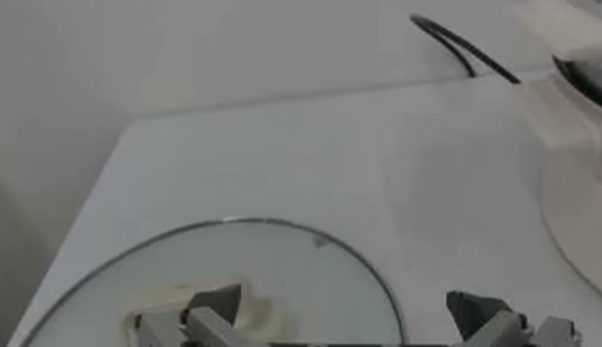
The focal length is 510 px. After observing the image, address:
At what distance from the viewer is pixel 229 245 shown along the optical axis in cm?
44.6

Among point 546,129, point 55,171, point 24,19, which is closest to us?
point 546,129

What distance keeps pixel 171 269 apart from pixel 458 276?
23.3 cm

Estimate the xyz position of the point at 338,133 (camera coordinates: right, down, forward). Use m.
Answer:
(0.043, -0.046, 0.588)

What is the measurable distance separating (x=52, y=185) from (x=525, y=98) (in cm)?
62.1

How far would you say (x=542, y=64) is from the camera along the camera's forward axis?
26.01 inches

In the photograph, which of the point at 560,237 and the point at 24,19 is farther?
the point at 24,19

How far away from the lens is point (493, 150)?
20.56 inches

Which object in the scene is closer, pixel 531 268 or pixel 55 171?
pixel 531 268

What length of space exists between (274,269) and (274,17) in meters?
0.33

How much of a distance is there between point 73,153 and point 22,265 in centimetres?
22.5

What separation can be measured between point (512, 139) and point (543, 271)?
0.617ft

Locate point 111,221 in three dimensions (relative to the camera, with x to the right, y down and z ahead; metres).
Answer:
(-0.185, 0.047, 0.505)

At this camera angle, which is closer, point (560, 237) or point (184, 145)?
point (560, 237)

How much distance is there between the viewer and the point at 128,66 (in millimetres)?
632

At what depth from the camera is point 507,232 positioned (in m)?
0.43

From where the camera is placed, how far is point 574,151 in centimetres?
30.6

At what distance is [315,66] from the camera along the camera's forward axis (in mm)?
643

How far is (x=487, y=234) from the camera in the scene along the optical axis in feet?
1.40

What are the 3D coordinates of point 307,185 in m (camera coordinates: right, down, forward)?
(0.007, 0.012, 0.512)

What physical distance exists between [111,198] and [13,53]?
23.4 centimetres

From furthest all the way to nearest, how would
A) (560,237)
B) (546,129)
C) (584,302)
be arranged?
(560,237) → (584,302) → (546,129)

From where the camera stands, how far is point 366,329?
0.36 metres
